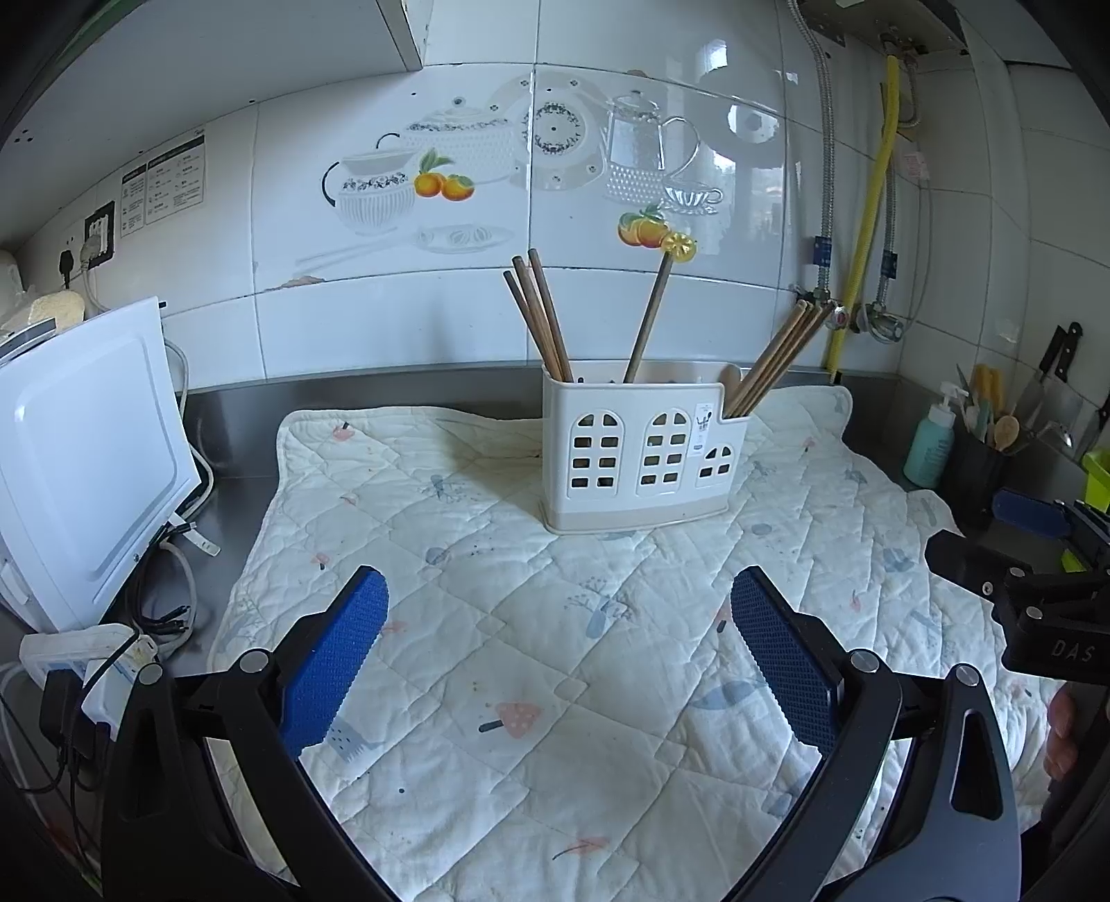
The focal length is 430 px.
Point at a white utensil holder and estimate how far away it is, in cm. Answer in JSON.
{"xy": [642, 455], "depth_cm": 35.9}
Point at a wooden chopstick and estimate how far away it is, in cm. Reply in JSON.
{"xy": [653, 305], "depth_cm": 29.0}
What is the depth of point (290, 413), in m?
0.443
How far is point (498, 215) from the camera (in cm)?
40.6
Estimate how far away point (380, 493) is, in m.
0.423
